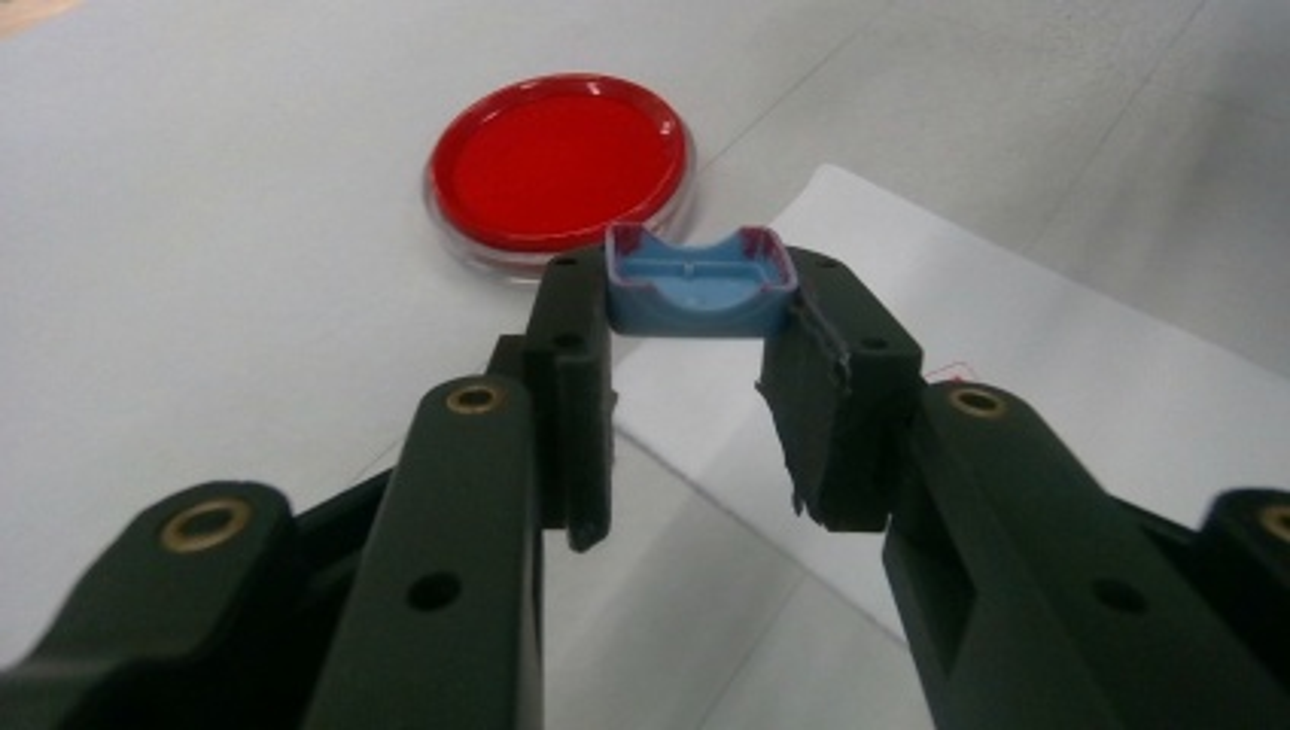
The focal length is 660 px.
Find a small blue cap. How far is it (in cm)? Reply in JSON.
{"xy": [701, 284], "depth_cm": 8.4}
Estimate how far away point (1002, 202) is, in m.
0.190
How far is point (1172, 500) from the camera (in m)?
0.138
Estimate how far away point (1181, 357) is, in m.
0.157
